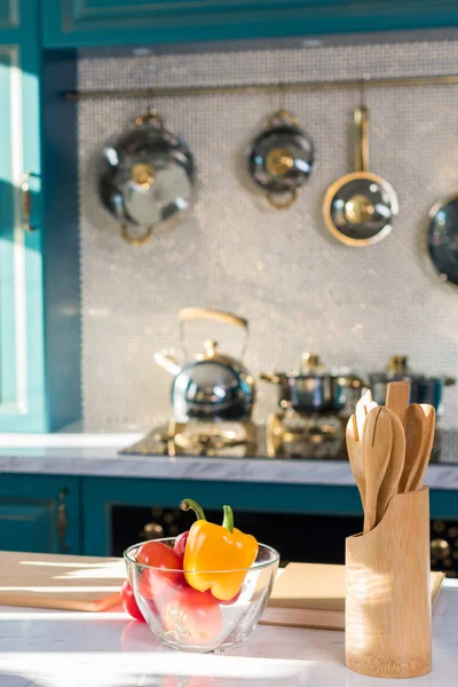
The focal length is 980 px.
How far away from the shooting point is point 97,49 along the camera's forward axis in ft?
9.12

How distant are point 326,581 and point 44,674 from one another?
448 millimetres

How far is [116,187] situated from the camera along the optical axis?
289 centimetres

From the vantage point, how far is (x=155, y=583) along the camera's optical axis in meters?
1.04

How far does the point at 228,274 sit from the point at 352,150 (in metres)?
0.50

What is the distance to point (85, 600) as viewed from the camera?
126 cm

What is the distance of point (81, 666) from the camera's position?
1.06 m

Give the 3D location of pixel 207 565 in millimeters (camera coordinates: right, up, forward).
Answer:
(-23, -237, 1046)

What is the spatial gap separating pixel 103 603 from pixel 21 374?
151 centimetres

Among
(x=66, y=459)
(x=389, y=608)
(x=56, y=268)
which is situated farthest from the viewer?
(x=56, y=268)

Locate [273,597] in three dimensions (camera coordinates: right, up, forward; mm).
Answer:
(58, -332, 1279)

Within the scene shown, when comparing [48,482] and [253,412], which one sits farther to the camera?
[253,412]

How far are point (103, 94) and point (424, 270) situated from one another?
1.07 meters

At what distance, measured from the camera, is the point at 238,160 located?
286 cm

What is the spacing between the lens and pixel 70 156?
2.87 m

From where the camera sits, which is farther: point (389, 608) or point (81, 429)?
point (81, 429)

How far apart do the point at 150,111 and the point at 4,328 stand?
783 millimetres

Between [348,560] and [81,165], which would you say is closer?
[348,560]

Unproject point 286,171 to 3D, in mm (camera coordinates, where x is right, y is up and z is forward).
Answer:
(166, 493, 2797)

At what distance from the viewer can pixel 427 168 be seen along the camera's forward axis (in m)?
2.75

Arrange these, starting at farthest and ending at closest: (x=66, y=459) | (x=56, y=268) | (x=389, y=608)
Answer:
(x=56, y=268), (x=66, y=459), (x=389, y=608)

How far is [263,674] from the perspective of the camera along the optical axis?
40.6 inches

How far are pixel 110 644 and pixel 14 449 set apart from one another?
1365mm
